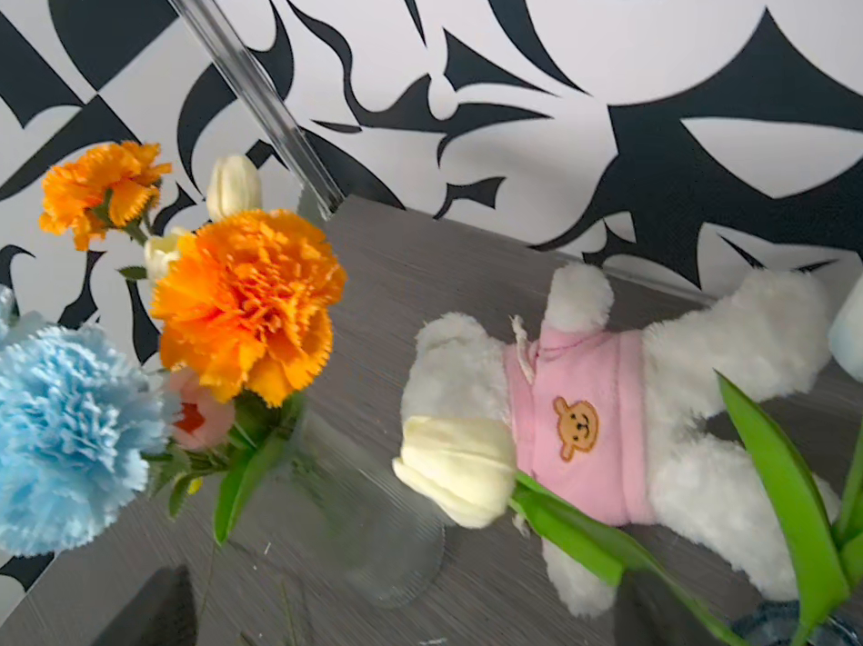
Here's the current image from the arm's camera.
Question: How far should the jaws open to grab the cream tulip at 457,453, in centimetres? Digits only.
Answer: 4.3

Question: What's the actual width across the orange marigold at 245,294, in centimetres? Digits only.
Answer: 6.6

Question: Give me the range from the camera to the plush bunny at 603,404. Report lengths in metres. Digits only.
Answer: 0.405

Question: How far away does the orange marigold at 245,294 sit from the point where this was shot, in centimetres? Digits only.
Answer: 23.1

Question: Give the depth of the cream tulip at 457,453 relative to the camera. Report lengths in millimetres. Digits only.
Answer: 212

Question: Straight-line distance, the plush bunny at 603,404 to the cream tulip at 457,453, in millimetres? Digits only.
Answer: 223

